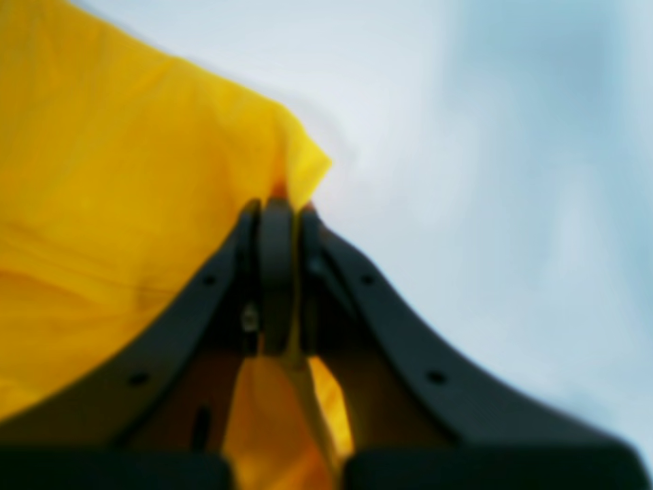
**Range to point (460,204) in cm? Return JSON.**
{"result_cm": 13.3}

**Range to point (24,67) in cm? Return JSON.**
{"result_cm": 13.0}

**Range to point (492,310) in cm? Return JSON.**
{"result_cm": 13.1}

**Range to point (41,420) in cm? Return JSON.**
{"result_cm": 4.5}

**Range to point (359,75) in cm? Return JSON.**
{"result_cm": 13.3}

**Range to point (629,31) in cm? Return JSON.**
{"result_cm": 12.6}

